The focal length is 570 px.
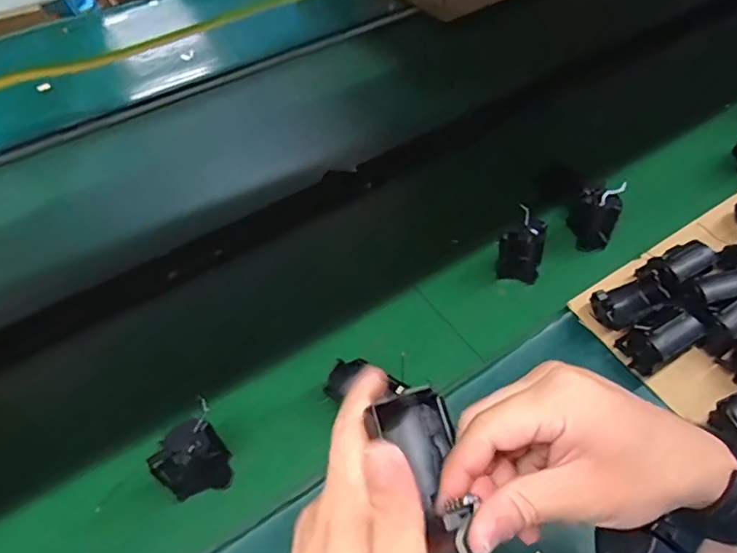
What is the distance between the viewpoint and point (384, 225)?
743 mm

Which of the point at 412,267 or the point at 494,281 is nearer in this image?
the point at 494,281

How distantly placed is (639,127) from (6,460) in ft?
4.01

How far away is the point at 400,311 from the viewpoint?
61.6cm

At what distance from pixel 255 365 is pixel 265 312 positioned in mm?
72

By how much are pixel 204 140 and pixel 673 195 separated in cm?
79.4

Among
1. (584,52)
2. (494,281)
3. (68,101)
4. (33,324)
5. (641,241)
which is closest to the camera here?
(494,281)

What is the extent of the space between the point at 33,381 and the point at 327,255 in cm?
36.5

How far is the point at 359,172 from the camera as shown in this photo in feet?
2.44

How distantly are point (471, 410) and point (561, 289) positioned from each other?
0.37m

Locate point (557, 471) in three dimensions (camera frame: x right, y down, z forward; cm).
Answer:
(8.9, 9.1, 25.2)

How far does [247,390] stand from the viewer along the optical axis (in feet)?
1.92

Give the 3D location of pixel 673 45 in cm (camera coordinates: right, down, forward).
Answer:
(55.2, -41.8, 99.1)

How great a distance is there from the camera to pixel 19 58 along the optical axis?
1.07 meters

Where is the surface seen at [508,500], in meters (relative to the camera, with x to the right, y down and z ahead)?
(0.064, 0.104, 0.251)

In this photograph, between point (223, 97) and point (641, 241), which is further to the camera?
point (223, 97)

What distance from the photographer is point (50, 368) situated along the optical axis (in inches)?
27.61

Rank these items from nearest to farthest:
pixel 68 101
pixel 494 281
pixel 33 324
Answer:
pixel 494 281 → pixel 33 324 → pixel 68 101

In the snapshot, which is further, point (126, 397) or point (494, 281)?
point (126, 397)

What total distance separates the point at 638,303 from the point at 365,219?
350mm

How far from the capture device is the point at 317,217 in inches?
29.18

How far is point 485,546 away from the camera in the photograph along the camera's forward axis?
0.24 metres

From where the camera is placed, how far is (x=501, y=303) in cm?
60.5
